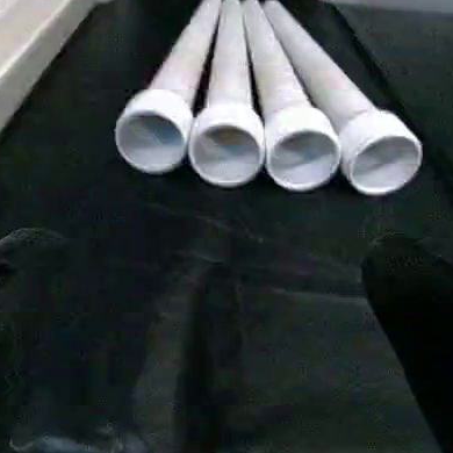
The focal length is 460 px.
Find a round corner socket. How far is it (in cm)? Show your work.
Pixel: (381, 151)
Opposite edges: (349, 179), (406, 127)
Apparent span = √((406 − 349)² + (179 − 127)²) = 77 px
Real span ≈ 5.2 cm
Distance from the camera = focal length × real span ÷ apparent span = 460 × 5.2 ÷ 77 = 31.1 cm
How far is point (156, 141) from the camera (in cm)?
33.3
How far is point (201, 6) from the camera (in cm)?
58.5
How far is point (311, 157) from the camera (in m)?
0.321
